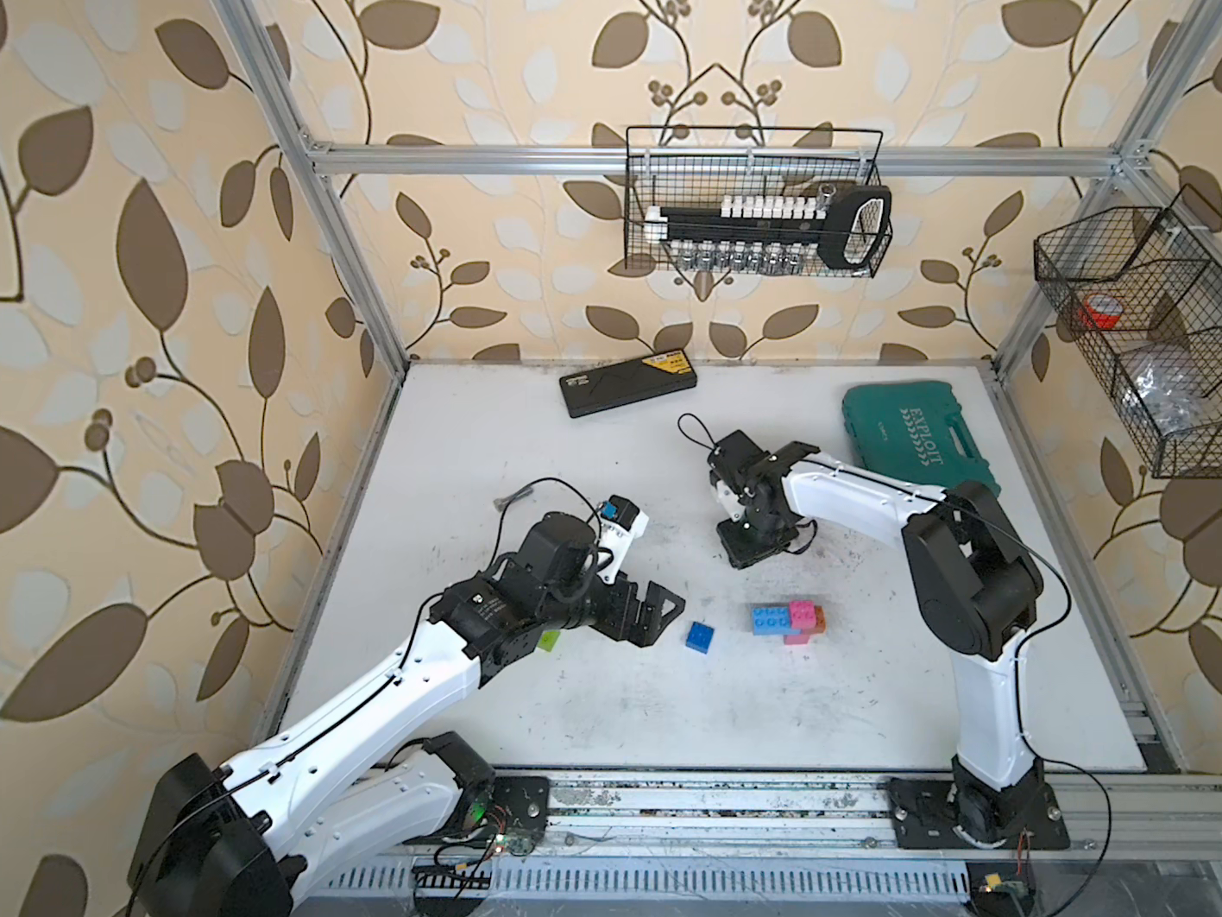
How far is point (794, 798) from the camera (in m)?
0.77
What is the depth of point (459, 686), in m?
0.53
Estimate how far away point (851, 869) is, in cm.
72.1
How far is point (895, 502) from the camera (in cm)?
58.5
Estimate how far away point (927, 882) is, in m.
0.71
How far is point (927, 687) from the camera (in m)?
0.85
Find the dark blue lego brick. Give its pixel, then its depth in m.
(700, 635), 0.880 m
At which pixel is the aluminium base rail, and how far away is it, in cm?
(578, 813), 76.8 cm
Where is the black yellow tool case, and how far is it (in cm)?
(608, 386), 117.0 cm
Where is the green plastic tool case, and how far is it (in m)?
(919, 431), 1.058 m
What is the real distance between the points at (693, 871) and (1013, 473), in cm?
78.5
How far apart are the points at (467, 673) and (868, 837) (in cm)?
53.4
